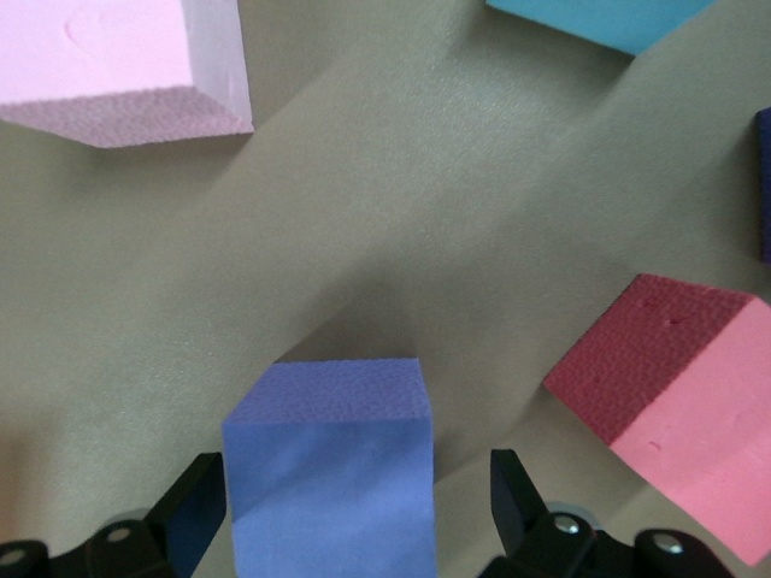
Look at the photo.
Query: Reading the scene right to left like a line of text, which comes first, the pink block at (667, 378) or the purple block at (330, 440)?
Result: the pink block
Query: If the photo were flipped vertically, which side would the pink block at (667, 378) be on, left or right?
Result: right
